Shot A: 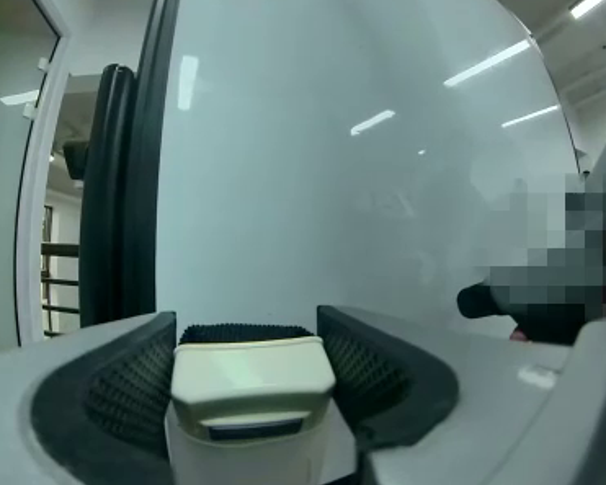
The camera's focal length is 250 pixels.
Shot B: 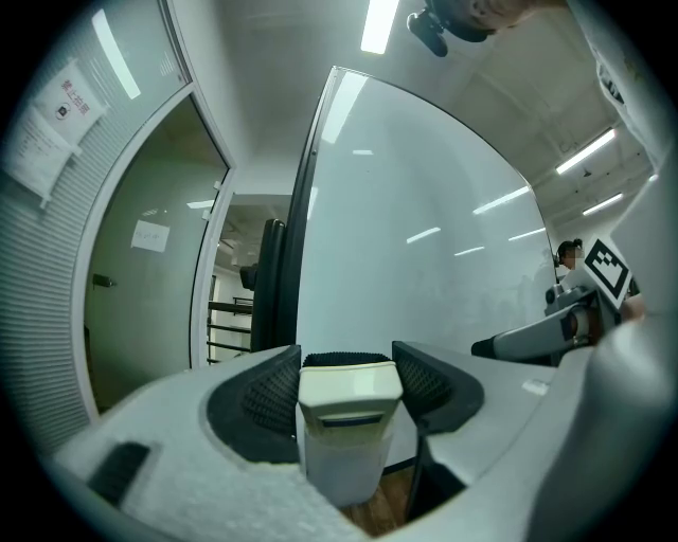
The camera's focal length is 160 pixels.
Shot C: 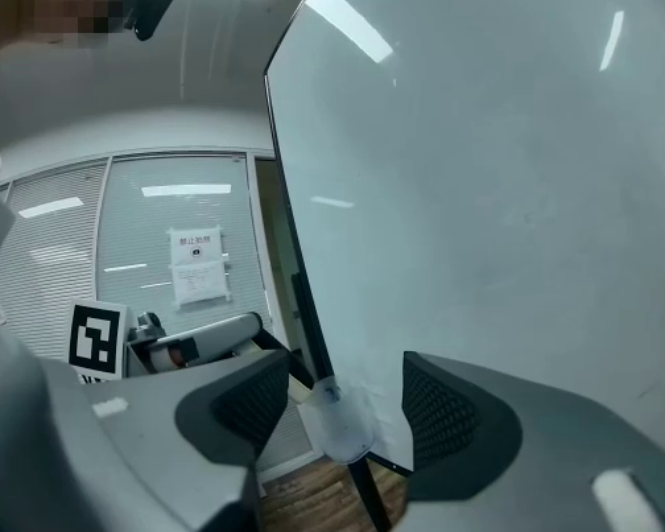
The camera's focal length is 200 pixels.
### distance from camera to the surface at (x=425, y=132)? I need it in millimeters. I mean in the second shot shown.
264 mm

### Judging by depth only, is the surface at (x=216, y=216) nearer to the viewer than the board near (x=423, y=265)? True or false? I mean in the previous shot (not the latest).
False

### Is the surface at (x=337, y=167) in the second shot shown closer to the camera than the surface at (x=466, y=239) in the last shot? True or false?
False

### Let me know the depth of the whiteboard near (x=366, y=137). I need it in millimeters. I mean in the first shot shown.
179 mm

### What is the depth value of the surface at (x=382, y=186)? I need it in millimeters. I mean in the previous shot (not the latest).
198 mm

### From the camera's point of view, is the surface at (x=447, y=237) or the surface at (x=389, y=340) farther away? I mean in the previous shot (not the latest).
The surface at (x=447, y=237)

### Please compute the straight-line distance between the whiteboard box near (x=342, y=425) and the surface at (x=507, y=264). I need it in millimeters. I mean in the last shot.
236 mm

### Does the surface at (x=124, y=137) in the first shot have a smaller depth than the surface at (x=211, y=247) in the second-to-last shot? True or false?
True

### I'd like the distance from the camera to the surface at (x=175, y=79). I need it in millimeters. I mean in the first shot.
115 mm

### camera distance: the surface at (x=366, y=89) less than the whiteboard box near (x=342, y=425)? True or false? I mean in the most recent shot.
True

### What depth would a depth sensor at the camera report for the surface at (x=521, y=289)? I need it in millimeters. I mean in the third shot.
97 mm

